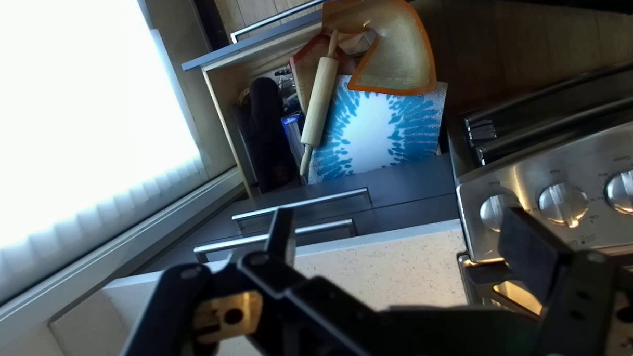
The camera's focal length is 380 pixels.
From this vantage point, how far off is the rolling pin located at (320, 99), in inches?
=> 45.2 in.
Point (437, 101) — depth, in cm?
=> About 101.5 cm from the camera.
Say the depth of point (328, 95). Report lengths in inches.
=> 45.5 in, roughly.
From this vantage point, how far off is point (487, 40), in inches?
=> Maybe 47.4 in.
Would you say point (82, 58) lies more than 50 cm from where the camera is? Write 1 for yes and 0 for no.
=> 1
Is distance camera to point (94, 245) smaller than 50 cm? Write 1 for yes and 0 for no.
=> 0
